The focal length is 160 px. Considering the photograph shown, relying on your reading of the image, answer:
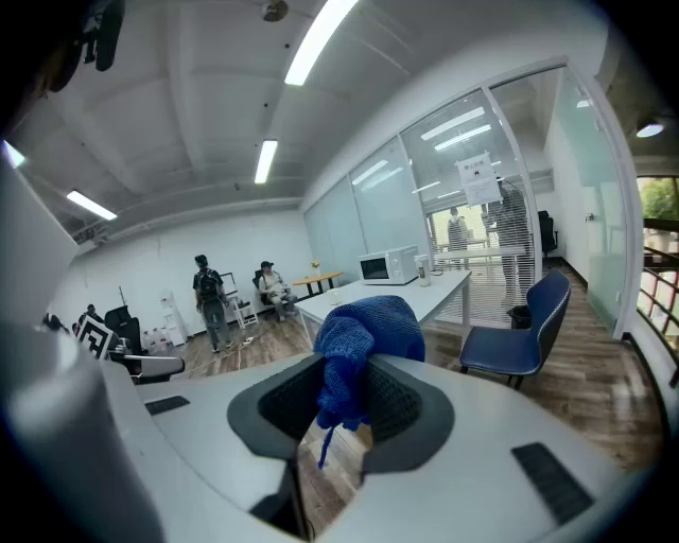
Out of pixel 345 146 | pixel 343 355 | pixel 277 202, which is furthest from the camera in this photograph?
pixel 277 202

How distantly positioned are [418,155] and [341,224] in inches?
67.34

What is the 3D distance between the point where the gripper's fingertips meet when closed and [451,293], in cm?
85.0

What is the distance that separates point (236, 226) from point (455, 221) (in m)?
4.02

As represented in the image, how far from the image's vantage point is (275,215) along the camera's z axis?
366.2 centimetres

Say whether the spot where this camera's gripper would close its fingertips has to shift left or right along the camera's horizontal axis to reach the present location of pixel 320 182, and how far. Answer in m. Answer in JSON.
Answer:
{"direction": "left", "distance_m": 0.471}

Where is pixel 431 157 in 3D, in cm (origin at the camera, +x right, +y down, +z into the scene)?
(92.0, -123.6, 136.4)

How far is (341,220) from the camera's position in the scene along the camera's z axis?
9.291 feet

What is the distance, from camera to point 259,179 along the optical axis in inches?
98.66

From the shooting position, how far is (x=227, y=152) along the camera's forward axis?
7.005 feet

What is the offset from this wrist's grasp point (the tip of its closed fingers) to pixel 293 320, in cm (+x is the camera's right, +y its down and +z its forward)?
(-94.5, 82.5, 275.6)

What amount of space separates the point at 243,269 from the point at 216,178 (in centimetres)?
212.3

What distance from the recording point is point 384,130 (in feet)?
5.37

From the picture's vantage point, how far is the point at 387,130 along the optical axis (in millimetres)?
1606

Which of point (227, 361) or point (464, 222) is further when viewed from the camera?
point (227, 361)

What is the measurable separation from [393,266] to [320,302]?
0.57 metres

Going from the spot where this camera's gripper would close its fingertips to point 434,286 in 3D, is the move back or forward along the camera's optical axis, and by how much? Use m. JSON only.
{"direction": "forward", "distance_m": 0.777}

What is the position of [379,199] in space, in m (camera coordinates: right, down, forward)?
(0.480, -1.019, 2.072)

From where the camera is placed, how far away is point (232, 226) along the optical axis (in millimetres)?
3125

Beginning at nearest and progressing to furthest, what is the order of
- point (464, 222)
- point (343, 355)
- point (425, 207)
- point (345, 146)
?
point (343, 355) → point (464, 222) → point (425, 207) → point (345, 146)

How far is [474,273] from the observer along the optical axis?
1.36 m

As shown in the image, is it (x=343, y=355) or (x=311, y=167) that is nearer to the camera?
(x=343, y=355)

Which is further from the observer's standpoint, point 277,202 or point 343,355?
point 277,202

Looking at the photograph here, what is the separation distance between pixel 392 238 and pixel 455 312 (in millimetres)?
1207

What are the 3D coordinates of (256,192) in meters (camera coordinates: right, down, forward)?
(-1.984, -1.835, 3.132)

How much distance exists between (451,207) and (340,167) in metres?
1.96

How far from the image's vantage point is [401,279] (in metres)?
1.06
